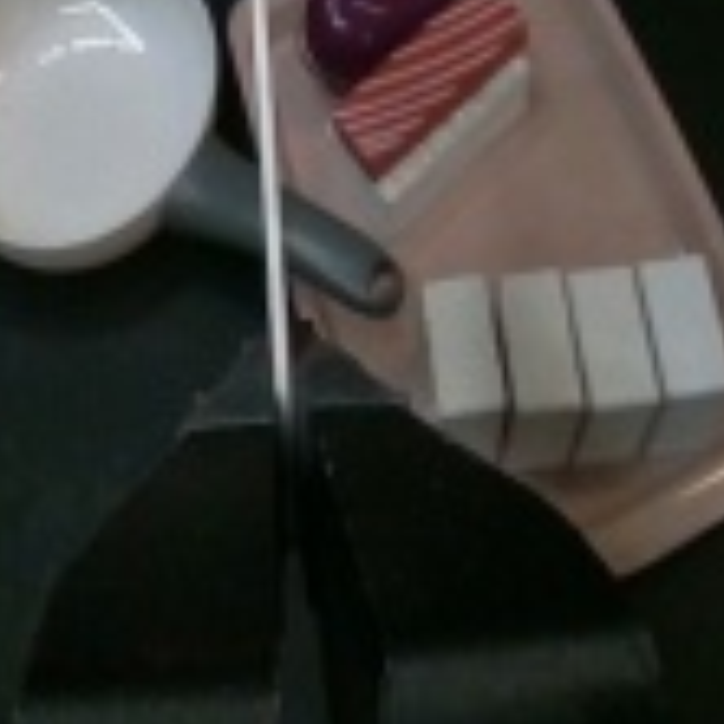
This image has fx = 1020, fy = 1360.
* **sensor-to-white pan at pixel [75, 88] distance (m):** 0.42
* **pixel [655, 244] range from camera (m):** 0.40
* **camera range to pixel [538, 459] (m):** 0.35
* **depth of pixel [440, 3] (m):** 0.41
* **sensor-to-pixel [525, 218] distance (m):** 0.40
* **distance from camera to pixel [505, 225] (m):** 0.40
